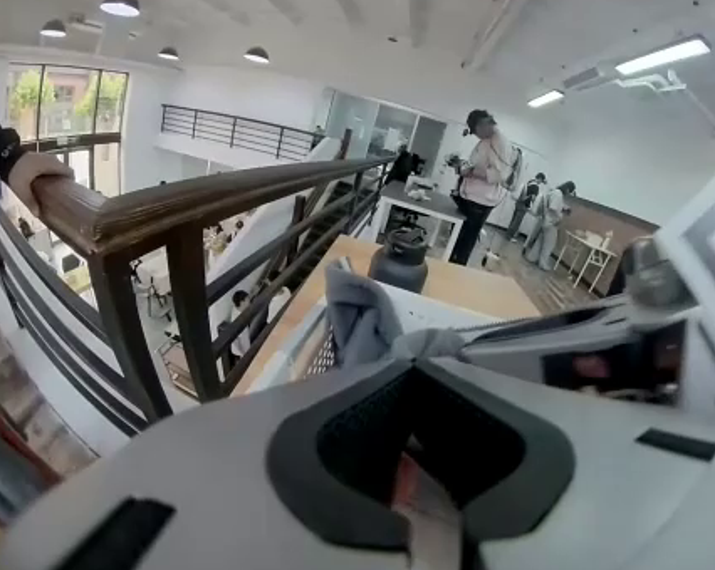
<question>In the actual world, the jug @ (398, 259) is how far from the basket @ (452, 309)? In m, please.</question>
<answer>0.21 m</answer>
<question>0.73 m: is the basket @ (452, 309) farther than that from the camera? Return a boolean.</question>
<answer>false</answer>
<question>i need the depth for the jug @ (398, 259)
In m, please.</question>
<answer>0.52 m</answer>
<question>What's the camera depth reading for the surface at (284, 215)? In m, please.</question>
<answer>3.80 m</answer>
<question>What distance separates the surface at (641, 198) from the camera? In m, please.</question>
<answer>2.02 m</answer>
